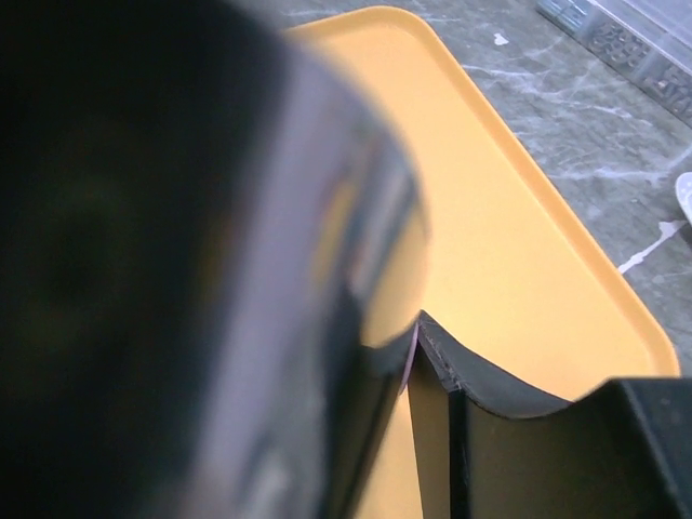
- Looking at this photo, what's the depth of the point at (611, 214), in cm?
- 28.9cm.
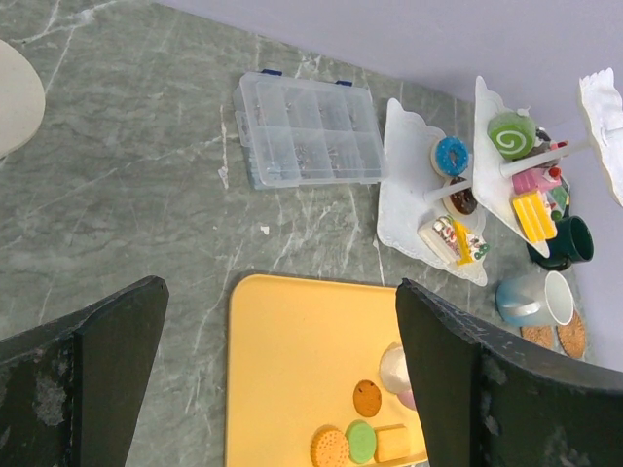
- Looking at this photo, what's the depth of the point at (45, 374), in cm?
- 7.6cm.
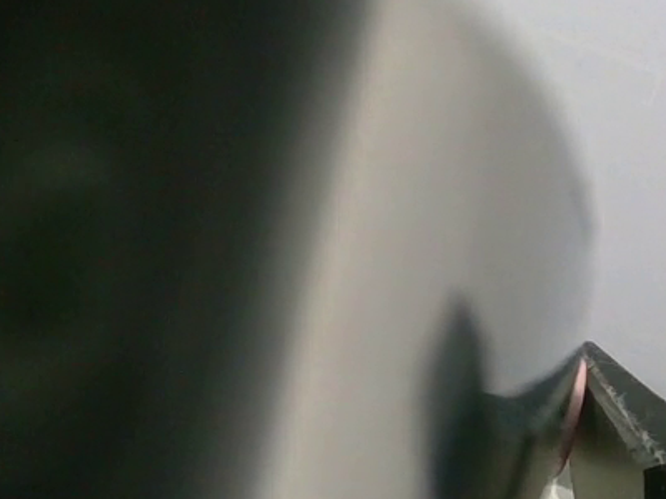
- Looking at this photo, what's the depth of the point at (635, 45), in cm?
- 36.7cm.
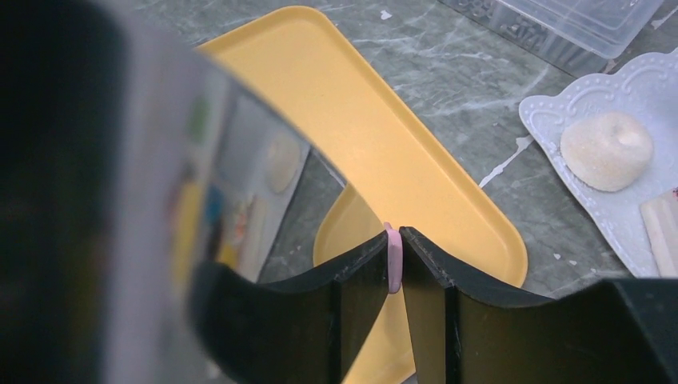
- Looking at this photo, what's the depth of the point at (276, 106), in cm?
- 29.0cm.
